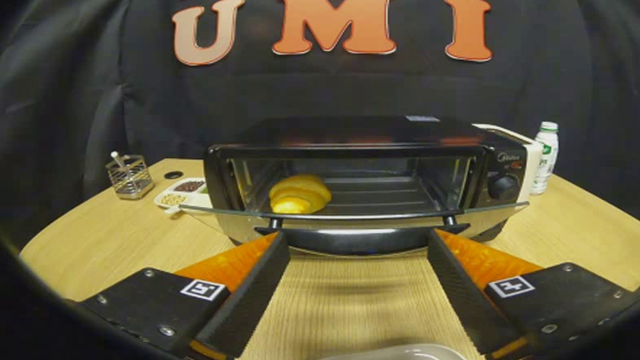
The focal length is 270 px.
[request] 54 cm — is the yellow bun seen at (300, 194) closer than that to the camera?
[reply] yes
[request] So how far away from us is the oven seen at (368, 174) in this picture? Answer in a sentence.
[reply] The depth of the oven seen at (368, 174) is 46.4 cm.
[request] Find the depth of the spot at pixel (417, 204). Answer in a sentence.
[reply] The spot at pixel (417, 204) has a depth from the camera of 34.6 cm.
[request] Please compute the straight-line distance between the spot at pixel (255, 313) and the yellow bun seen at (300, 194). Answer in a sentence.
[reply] In the real scene, the spot at pixel (255, 313) and the yellow bun seen at (300, 194) are separated by 22.4 cm, point to point.
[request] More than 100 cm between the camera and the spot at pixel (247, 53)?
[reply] no
